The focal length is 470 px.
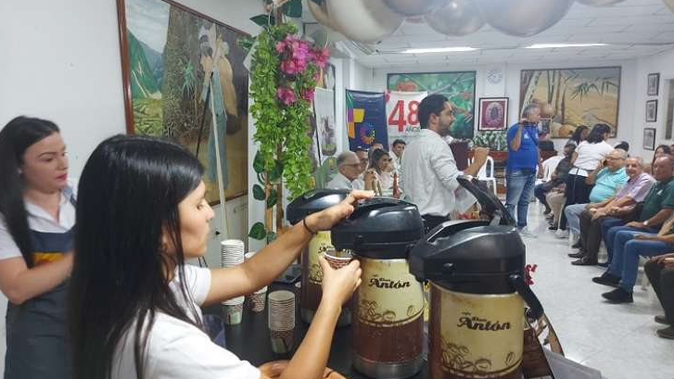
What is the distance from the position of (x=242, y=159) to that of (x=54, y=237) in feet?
6.06

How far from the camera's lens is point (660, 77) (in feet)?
25.2

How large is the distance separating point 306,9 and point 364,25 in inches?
107

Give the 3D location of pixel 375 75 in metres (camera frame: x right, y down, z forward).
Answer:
(0.79, -2.38, 9.83)

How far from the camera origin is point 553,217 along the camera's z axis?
6.44m

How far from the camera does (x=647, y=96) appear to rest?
26.7 ft

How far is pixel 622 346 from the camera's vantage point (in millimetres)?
2987

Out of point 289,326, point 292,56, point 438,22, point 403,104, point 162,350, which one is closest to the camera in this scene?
point 162,350

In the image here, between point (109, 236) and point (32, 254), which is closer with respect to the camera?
point (109, 236)

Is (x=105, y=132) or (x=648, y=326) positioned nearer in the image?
(x=105, y=132)

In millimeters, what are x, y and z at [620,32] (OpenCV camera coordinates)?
(3670, -2027, 6095)

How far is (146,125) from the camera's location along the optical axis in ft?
6.90

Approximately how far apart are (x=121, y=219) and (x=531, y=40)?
23.2 feet

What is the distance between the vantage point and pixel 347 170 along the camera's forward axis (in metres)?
3.93

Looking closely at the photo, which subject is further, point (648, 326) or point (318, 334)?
point (648, 326)

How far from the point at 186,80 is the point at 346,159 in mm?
1798

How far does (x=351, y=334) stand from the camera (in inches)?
41.5

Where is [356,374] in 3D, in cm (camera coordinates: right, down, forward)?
(4, 39, 100)

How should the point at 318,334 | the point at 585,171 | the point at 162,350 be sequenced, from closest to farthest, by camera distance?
the point at 162,350 → the point at 318,334 → the point at 585,171

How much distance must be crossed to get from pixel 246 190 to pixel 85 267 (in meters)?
2.48

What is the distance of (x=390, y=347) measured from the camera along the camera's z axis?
0.95 meters

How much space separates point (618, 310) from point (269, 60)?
3263 millimetres

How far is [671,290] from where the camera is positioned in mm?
3098
